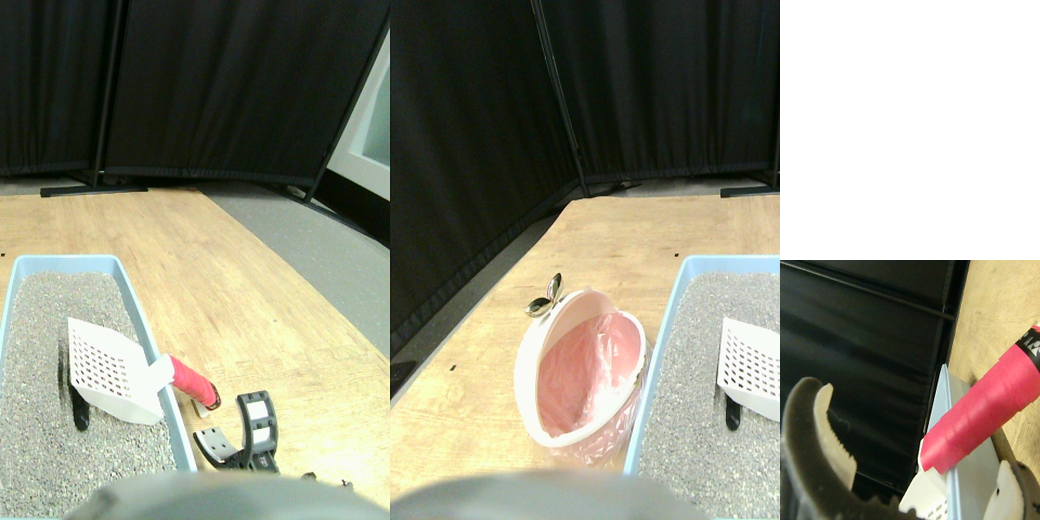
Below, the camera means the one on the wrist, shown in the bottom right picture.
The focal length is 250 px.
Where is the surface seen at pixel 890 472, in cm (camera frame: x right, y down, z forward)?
(-6.1, 25.8, 82.6)

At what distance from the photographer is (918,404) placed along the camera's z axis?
72.6 cm

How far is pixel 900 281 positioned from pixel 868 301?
99 millimetres

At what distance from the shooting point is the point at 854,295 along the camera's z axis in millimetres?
656

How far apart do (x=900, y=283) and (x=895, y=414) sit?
36.0 cm

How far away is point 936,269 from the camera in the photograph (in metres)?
0.624

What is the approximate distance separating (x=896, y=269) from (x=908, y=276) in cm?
3.7

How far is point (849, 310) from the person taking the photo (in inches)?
26.24

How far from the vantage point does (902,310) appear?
65.3 centimetres

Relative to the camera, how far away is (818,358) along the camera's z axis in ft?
2.356

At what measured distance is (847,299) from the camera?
660 millimetres

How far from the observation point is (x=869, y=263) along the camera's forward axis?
63.1cm

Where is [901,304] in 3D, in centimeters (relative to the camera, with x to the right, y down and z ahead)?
(-2.1, -22.5, 65.0)

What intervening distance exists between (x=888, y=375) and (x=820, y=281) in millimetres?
315

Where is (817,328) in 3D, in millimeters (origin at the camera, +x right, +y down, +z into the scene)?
(-260, -172, 695)

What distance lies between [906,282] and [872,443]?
0.474 m

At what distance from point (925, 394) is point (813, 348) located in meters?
0.344

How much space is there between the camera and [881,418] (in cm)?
74.9
